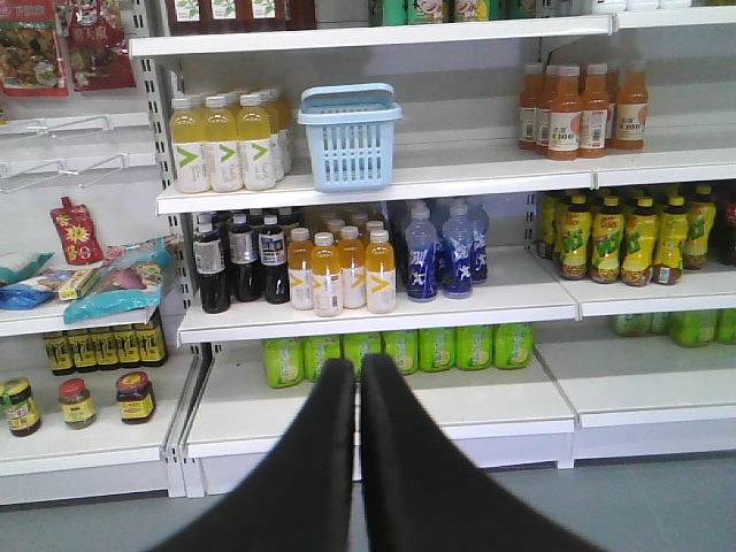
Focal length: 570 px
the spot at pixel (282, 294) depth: 1.33 m.
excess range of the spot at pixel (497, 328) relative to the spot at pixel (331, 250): 0.22 m.
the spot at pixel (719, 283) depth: 1.31 m.
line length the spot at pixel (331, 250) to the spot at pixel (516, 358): 0.60 m.
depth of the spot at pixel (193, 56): 1.37 m.
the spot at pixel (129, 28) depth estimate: 1.34 m.
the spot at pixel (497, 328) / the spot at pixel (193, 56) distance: 1.00 m.
